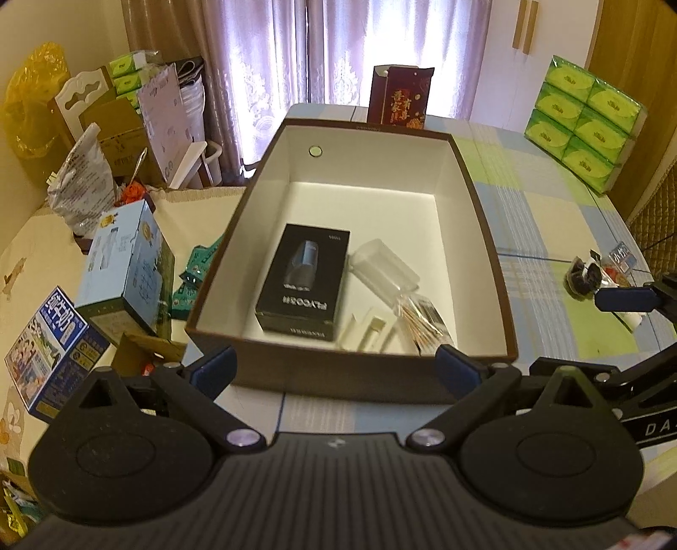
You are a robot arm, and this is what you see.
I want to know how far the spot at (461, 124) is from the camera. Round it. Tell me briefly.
Looks like 70 centimeters.
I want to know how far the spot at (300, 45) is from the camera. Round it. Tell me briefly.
Looks like 112 centimeters.
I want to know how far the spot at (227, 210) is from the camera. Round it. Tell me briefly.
Looks like 88 centimeters.
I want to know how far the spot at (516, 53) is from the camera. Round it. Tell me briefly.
Looks like 83 centimeters.
